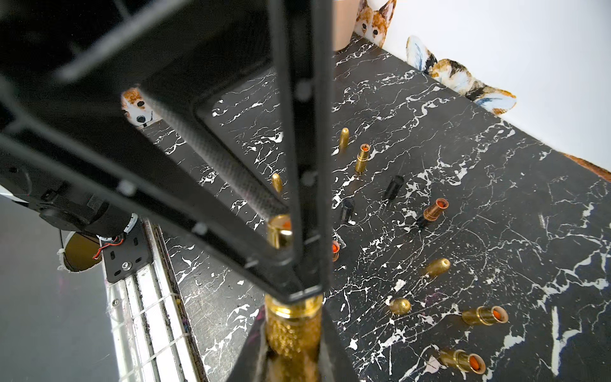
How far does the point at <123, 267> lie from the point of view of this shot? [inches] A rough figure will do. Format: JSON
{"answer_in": 14}
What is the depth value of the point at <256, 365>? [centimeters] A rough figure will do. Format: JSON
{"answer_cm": 6}
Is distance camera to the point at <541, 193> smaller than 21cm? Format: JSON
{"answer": false}
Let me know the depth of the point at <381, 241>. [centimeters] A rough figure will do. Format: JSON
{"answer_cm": 35}
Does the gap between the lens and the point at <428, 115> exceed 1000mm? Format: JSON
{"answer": false}
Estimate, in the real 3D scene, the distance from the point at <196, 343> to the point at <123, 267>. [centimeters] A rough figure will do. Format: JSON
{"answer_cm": 17}
